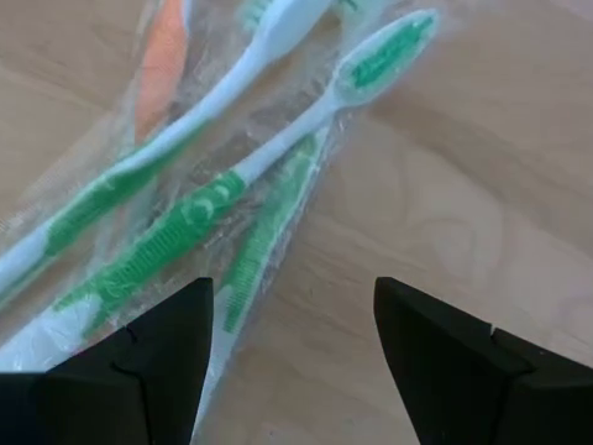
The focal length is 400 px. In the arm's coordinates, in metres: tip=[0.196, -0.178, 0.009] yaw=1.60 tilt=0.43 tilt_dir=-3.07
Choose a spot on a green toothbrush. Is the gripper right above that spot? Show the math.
Green toothbrush: pixel (370, 68)
Spot straight below the gripper: (290, 287)
Offset right in the image ≈ 0.024 m
Offset up in the image ≈ 0.067 m
Image right, in the arm's axes = (cos(yaw), sin(yaw)) = (cos(1.60), sin(1.60)) = (-0.029, 1.000)
Image up, in the arm's axes = (-sin(yaw), cos(yaw)) = (-1.000, -0.029)
Move = offset right × image right + offset up × image up = 0.024 × (-0.029, 1.000) + 0.067 × (-1.000, -0.029) = (-0.068, 0.022) m
Target = tip + move = (0.196, -0.178) + (-0.068, 0.022) = (0.128, -0.156) m
Distance to move = √((-0.068)² + 0.022²) = 0.071 m
Lined up (within 0.02 m)? 0.071 ≥ 0.02, so no
